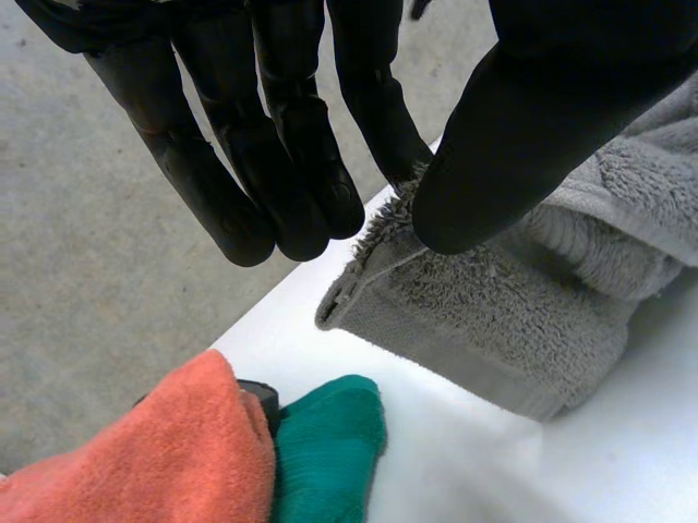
Say how far the green cloth at pixel (328,441) is from the spot at (452,461). [centimeters] Format: JSON
Answer: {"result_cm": 9.0}
depth check: the spot at (533,484) vs the green cloth at pixel (328,441), which is farther
Format: JSON
Answer: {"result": "green cloth at pixel (328,441)"}
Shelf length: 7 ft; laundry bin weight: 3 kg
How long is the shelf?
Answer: 7 ft
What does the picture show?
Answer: A black robot hand is holding the corner of a grey towel on a white surface, beside an orange cloth and a green cloth.
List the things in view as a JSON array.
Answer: ["black robotic hand", "grey towel", "orange cloth", "green cloth", "white surface", "grey floor"]
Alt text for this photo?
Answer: A black robotic hand pinches a grey towel on a white surface, with orange and green cloths nearby.
